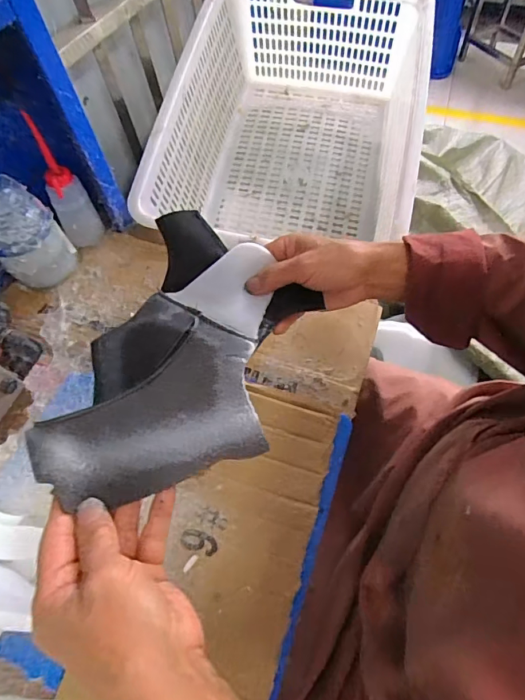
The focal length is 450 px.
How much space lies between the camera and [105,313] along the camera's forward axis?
1.918 feet

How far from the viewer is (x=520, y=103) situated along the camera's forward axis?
165.4 cm

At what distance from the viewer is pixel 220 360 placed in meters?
0.376

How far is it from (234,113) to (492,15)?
1.634 meters

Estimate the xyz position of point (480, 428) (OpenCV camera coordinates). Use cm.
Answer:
(21.1, 7.3, 43.9)

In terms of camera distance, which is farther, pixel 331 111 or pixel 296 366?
pixel 331 111

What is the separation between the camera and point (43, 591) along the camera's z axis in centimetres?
28.5

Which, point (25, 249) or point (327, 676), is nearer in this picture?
point (327, 676)

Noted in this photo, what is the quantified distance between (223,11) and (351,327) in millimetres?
681

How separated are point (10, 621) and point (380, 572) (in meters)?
0.312

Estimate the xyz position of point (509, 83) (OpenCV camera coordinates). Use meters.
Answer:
(1.019, -1.097, 1.656)

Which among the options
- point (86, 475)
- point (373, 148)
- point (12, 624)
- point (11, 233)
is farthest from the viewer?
point (373, 148)

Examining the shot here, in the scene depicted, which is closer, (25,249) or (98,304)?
(25,249)

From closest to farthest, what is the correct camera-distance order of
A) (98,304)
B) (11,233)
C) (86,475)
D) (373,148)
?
(86,475) < (11,233) < (98,304) < (373,148)

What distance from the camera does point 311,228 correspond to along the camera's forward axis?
2.773 feet

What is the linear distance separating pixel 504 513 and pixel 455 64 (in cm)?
224.7

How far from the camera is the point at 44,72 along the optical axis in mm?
451

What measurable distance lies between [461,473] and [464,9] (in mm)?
2109

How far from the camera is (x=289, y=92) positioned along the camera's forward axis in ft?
3.085

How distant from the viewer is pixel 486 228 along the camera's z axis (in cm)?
81.7

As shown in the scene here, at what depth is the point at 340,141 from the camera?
88.6 cm

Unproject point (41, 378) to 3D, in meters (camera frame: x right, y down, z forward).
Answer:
(-0.259, 0.028, 0.554)

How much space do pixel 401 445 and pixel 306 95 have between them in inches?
31.45
